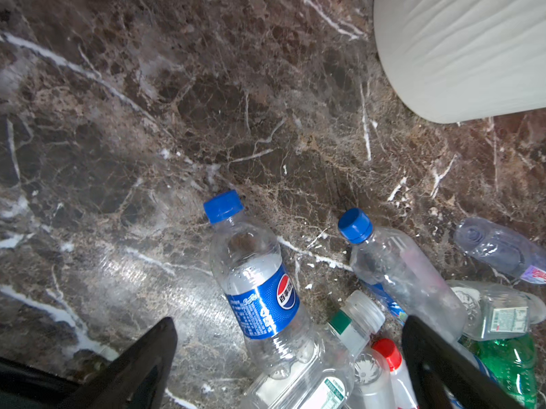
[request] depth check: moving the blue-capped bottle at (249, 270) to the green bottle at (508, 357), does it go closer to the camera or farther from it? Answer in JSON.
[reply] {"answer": "farther"}
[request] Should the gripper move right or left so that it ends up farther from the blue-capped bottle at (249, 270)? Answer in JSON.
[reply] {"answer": "right"}
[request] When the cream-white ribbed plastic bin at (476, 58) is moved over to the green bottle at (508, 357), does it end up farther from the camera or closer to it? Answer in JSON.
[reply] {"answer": "farther"}
